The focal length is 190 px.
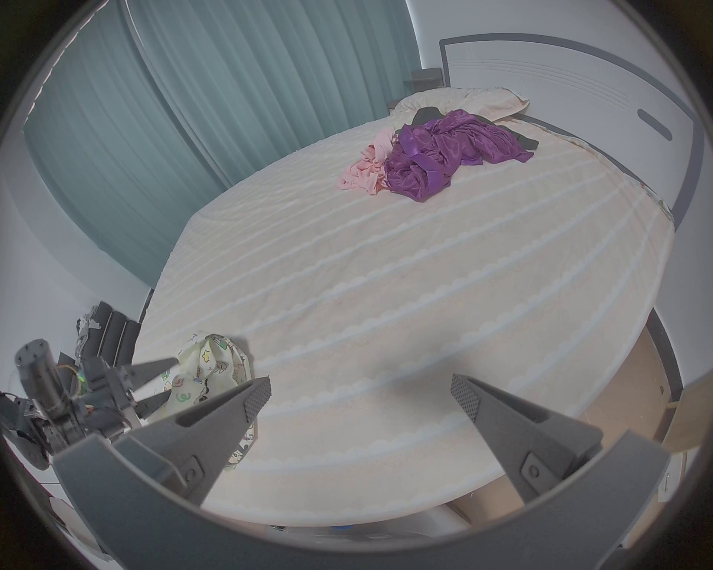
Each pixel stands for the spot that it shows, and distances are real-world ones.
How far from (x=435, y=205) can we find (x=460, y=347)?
288 millimetres

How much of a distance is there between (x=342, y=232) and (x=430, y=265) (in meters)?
0.198

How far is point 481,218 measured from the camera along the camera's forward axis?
1.023 ft

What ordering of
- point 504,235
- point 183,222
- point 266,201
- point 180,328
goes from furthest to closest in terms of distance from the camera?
point 183,222 > point 266,201 > point 180,328 > point 504,235

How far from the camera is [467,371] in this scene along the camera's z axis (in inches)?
7.70

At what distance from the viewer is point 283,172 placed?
0.790 meters

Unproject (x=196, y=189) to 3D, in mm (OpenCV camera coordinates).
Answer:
(-1280, -778, 1162)

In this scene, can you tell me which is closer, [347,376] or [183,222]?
[347,376]

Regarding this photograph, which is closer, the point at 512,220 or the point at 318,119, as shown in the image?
the point at 512,220

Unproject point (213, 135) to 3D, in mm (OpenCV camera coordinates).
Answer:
(-998, -1051, 926)

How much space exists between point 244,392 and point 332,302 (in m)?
0.239

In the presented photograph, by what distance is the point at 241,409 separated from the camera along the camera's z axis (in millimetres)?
64

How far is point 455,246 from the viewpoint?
29.6 centimetres

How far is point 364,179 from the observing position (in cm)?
45.9

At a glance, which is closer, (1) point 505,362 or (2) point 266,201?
(1) point 505,362

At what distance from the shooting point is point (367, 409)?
20.6cm

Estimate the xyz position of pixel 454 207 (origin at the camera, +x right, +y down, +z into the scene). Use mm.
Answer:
(198, -156, 344)

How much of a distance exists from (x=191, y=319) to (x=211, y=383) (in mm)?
274

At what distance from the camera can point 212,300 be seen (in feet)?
1.365

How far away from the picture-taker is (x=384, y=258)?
1.066 feet

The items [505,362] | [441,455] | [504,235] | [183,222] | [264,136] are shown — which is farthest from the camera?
[183,222]

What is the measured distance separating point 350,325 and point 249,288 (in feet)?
0.848

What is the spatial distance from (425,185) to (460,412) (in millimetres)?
396
